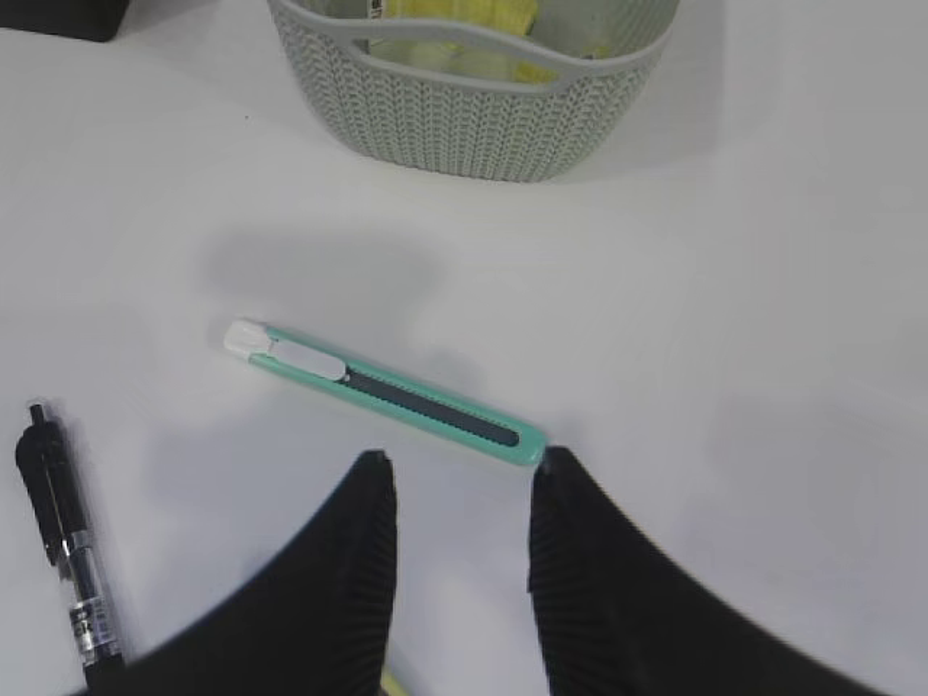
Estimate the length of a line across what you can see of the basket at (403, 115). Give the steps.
Real span ≈ 12.8 cm
Edges: (303, 91), (640, 91)
Apparent span = 640 − 303 = 337 px
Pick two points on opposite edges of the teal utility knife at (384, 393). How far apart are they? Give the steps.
Real span ≈ 1.6 cm
Edges: (377, 411), (392, 373)
Apparent span = √((392 − 377)² + (411 − 373)²) = 41 px
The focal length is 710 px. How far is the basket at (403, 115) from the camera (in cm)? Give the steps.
Distance = focal length × real span ÷ apparent span = 710 × 12.8 ÷ 337 = 27.0 cm
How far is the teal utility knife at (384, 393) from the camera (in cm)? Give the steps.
Distance = focal length × real span ÷ apparent span = 710 × 1.6 ÷ 41 = 27.7 cm
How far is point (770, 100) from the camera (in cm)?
34.4
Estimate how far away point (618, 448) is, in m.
0.28
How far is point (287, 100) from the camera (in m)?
0.33
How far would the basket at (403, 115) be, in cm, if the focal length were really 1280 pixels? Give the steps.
Distance = focal length × real span ÷ apparent span = 1280 × 12.8 ÷ 337 = 48.6 cm
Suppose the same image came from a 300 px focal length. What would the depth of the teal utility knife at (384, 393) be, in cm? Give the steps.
Distance = focal length × real span ÷ apparent span = 300 × 1.6 ÷ 41 = 11.7 cm
